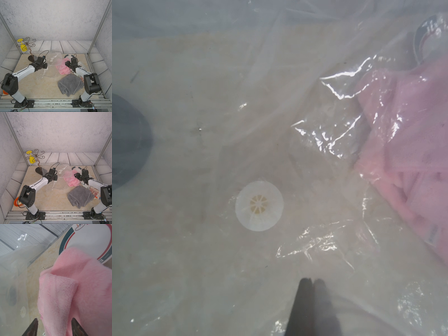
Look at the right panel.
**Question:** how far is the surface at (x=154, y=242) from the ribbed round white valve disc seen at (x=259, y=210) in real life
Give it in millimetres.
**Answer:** 114mm or so.

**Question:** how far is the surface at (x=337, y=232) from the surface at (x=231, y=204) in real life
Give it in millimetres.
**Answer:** 130mm or so.

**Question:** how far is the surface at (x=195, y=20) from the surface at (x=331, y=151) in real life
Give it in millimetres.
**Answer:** 273mm or so.

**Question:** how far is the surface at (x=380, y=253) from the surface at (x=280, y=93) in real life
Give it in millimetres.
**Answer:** 235mm or so.

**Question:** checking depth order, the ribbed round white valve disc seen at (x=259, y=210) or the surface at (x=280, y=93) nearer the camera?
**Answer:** The ribbed round white valve disc seen at (x=259, y=210) is nearer.

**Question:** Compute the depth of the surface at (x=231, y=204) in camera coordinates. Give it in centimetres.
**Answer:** Close to 22.9cm.

